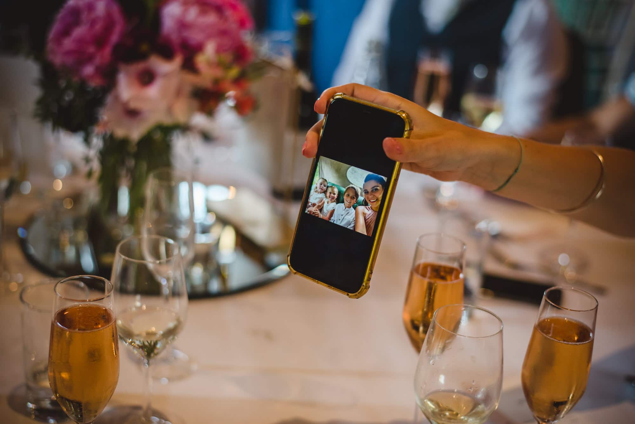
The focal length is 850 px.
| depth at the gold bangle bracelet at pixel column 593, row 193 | 78.1 centimeters |
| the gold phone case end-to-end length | 13.5 centimeters |
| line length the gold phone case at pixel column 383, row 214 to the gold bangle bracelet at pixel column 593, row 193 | 27.9 centimeters |
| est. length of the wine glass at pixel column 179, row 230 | 20.4 centimeters |
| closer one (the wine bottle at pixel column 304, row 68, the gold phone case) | the gold phone case |
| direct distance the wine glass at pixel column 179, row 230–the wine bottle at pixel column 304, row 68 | 44.0 centimeters |
